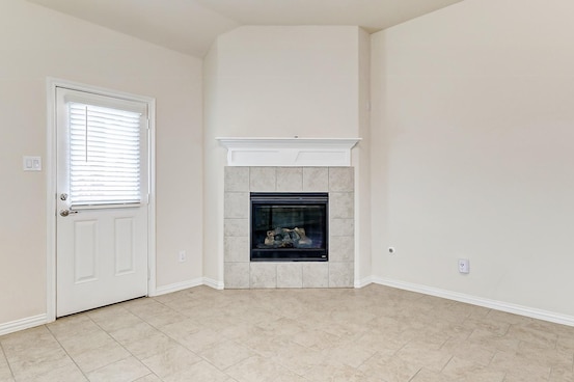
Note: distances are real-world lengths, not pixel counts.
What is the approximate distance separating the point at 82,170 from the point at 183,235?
120cm

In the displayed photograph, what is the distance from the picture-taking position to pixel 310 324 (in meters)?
2.62

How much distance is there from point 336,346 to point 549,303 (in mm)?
1864

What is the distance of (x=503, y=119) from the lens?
2908 mm

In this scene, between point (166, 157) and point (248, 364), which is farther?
point (166, 157)

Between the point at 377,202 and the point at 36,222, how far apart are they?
10.6 ft

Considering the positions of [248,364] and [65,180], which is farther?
[65,180]

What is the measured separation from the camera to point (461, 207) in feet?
10.4

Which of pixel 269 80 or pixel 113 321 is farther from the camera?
pixel 269 80

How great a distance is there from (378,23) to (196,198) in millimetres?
2718

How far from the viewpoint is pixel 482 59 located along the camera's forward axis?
3.00 meters

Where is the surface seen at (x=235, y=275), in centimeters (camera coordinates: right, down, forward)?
(-56, 90, 354)

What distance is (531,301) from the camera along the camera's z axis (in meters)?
2.82

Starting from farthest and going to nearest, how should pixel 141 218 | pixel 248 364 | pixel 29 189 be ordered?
pixel 141 218, pixel 29 189, pixel 248 364

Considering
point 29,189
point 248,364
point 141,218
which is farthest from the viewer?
point 141,218

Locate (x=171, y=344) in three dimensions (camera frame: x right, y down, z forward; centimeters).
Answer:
(-81, 107, 230)

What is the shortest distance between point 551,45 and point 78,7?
12.8 ft

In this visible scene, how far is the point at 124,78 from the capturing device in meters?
3.15

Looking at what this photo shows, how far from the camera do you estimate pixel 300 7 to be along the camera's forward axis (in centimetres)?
307

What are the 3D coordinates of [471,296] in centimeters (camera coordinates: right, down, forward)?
(172, 98, 312)

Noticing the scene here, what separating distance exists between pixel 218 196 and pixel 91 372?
1942mm

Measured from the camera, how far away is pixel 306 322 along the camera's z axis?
2664mm

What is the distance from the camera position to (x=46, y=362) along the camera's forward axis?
207 centimetres
